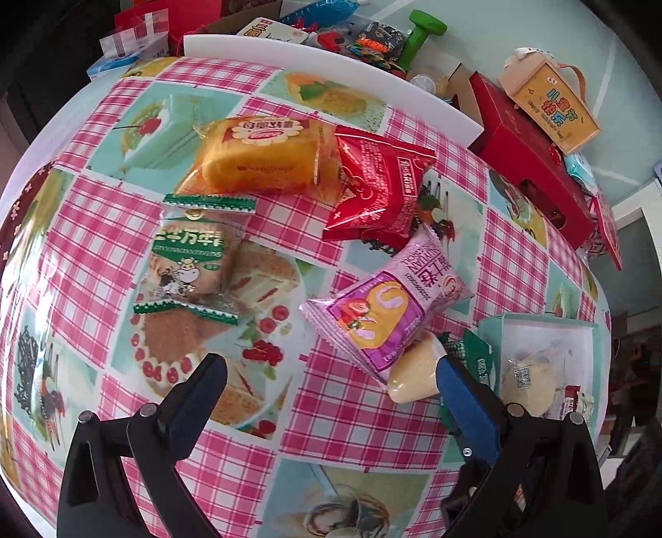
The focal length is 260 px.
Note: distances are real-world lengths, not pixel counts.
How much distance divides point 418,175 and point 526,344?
20.4 cm

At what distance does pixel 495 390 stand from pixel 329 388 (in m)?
0.126

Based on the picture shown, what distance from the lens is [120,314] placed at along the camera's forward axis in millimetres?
123

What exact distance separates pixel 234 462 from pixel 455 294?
176 mm

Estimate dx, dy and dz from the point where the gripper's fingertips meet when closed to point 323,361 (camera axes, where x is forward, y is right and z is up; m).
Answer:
(0.021, -0.004, -0.013)

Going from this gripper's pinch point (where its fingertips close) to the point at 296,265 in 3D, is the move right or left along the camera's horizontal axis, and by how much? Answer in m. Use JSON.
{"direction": "left", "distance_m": 0.021}

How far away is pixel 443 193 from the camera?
8.09 inches

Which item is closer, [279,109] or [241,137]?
[241,137]

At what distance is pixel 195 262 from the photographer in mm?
126

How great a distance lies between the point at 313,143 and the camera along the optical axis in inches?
5.06

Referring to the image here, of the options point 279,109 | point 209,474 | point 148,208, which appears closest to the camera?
point 209,474

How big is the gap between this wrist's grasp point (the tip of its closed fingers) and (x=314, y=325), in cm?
2.1

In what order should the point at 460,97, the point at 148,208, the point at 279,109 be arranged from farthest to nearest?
the point at 460,97
the point at 279,109
the point at 148,208

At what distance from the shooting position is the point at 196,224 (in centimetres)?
13.1

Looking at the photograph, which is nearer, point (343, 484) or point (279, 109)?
point (343, 484)

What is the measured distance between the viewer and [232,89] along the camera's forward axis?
0.172 m

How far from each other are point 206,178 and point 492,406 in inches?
7.26

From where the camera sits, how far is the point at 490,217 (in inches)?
8.50

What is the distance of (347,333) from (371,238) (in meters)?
0.079

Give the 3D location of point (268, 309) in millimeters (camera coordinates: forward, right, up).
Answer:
(151, -38, -15)

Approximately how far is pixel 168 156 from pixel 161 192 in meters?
0.036

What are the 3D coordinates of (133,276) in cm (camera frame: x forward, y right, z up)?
(13.1, -13.0, 0.5)

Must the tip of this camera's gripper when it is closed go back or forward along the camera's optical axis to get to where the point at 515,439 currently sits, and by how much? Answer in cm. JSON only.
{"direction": "back", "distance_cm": 8.0}

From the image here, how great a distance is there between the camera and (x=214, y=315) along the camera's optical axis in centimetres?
13.2

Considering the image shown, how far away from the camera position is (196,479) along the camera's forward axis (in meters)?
0.109

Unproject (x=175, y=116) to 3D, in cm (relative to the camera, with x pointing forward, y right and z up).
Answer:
(15.7, -13.7, 15.0)

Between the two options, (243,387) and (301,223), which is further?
(301,223)
